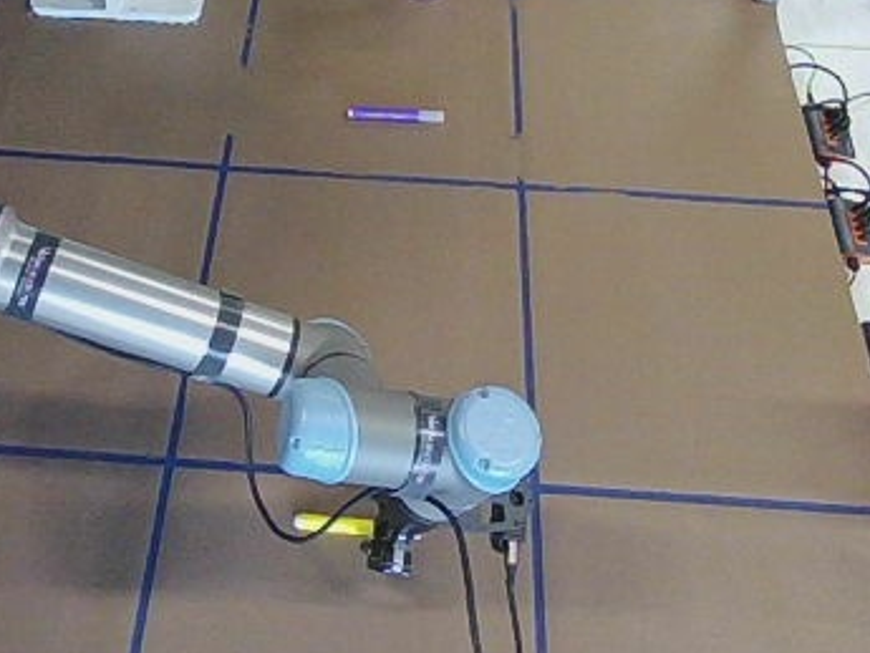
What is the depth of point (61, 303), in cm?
76.0
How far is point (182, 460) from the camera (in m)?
1.028
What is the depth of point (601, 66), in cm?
136.7
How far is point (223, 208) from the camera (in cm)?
122.0
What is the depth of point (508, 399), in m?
0.717
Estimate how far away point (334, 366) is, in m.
0.772
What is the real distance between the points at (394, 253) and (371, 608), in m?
0.423
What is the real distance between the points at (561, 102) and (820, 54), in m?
0.520
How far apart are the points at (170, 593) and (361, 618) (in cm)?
19.6
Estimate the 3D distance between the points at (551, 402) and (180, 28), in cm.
76.8
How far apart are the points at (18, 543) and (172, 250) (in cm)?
38.1
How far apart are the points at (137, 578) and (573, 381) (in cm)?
52.4
